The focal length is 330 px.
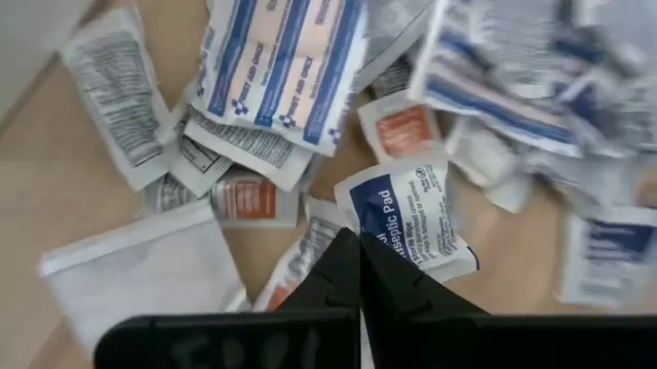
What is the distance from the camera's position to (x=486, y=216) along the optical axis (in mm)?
156

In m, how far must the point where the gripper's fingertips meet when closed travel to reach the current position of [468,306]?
0.051

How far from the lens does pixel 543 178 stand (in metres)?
0.157

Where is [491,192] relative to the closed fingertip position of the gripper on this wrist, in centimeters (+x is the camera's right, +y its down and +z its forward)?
(6.3, -1.7, 4.1)

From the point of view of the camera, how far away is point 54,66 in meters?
0.116

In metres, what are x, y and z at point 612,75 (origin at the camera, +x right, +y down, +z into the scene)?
(0.121, -0.049, 0.142)

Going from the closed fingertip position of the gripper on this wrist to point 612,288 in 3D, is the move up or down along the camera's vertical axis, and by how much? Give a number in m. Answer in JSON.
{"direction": "down", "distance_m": 0.031}

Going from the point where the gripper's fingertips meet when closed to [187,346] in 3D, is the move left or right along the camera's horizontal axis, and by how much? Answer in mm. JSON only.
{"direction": "left", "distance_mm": 26}

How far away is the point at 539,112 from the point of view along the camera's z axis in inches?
5.56

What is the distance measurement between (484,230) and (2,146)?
196 millimetres

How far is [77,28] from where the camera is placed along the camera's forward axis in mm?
114

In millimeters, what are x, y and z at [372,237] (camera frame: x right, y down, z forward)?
(12, 15, 101)

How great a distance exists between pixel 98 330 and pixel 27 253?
0.038 metres

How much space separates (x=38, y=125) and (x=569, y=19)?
210mm

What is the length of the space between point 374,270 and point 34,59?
128 mm

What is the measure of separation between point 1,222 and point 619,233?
264 millimetres

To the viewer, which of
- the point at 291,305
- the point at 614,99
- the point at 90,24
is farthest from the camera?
the point at 614,99

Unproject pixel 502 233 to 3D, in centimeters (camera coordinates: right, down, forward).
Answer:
(8.2, 2.2, 15.9)

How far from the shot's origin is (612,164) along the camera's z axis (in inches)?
6.02

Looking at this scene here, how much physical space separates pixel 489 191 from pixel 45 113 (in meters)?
0.180

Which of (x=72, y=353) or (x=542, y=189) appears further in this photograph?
(x=542, y=189)

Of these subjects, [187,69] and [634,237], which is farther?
[634,237]

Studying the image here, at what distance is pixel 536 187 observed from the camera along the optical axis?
159 millimetres

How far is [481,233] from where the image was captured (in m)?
0.156

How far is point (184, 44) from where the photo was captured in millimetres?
126

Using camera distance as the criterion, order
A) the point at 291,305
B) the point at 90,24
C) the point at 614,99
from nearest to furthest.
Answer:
the point at 291,305
the point at 90,24
the point at 614,99

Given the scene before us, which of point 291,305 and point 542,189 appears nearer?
point 291,305
